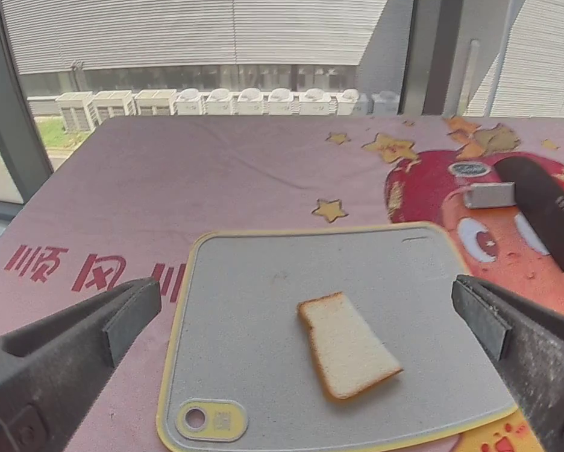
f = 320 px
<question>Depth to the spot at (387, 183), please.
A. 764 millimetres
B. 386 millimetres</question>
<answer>B</answer>
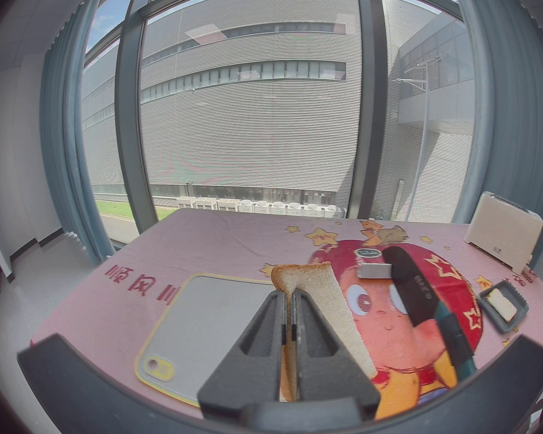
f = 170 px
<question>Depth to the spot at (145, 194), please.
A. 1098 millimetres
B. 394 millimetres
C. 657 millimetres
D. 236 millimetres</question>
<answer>A</answer>
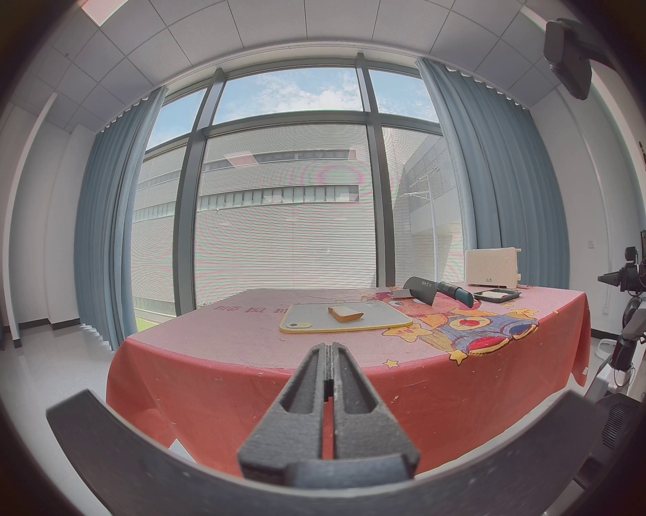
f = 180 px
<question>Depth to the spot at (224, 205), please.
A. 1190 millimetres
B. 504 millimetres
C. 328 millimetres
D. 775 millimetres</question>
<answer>A</answer>
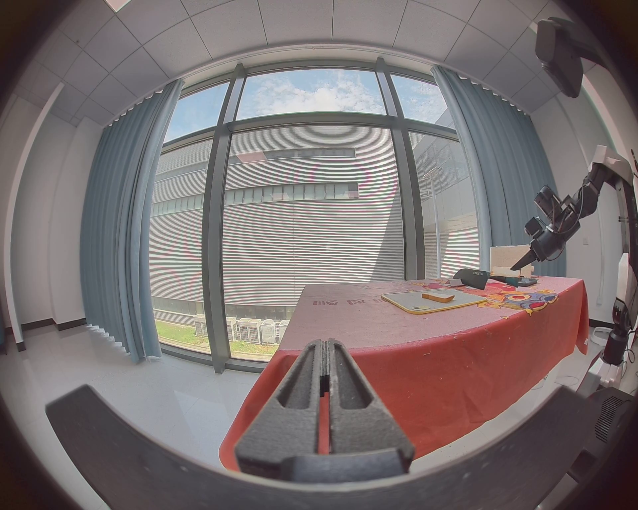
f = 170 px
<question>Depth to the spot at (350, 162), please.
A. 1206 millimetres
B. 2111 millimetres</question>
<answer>A</answer>
